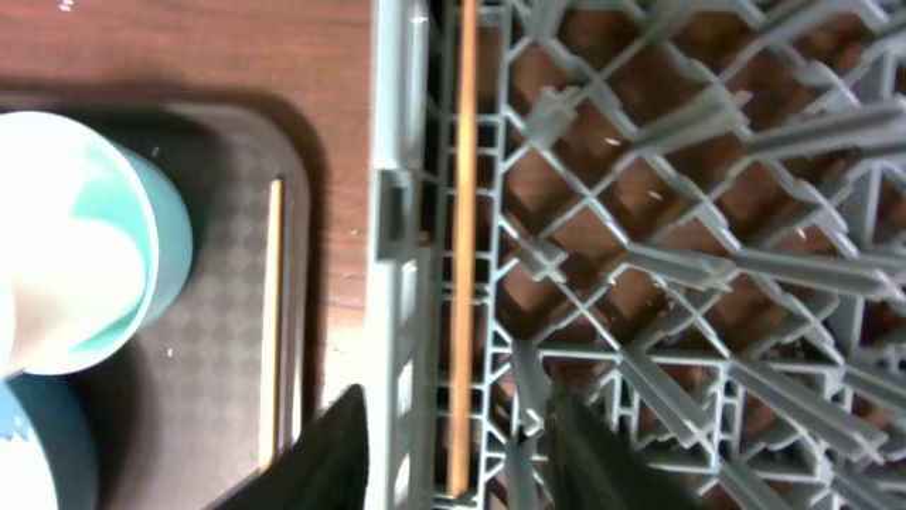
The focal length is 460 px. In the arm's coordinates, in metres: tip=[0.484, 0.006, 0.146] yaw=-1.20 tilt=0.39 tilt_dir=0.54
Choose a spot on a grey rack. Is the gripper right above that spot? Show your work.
Grey rack: at (404, 326)
Where the gripper would land: (468, 313)
Offset right in the image ~ -0.022 m
Offset up in the image ~ 0.004 m
Image right, in the arm's axes = (cos(yaw), sin(yaw)) = (cos(-1.20), sin(-1.20)) = (0.362, -0.932)
Image up, in the arm's axes = (-sin(yaw), cos(yaw)) = (0.932, 0.362)
Move = offset right * image right + offset up * image up = -0.022 * (0.362, -0.932) + 0.004 * (0.932, 0.362) = (-0.004, 0.022) m
Target = tip + move = (0.484, 0.006) + (-0.004, 0.022) = (0.480, 0.028) m
Distance to move = sqrt((-0.004)**2 + 0.022**2) = 0.022 m
Lined up (within 0.02 m)? 0.022 >= 0.02, so no
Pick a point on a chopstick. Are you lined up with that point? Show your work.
Chopstick: at (460, 213)
Where the gripper would land: (468, 313)
Offset right in the image ~ -0.004 m
Offset up in the image ~ 0.048 m
Image right, in the arm's axes = (cos(yaw), sin(yaw)) = (cos(-1.20), sin(-1.20)) = (0.362, -0.932)
Image up, in the arm's axes = (-sin(yaw), cos(yaw)) = (0.932, 0.362)
Move = offset right * image right + offset up * image up = -0.004 * (0.362, -0.932) + 0.048 * (0.932, 0.362) = (0.043, 0.021) m
Target = tip + move = (0.484, 0.006) + (0.043, 0.021) = (0.527, 0.027) m
Distance to move = sqrt(0.043**2 + 0.021**2) = 0.048 m
Lined up (within 0.02 m)? 0.048 >= 0.02, so no
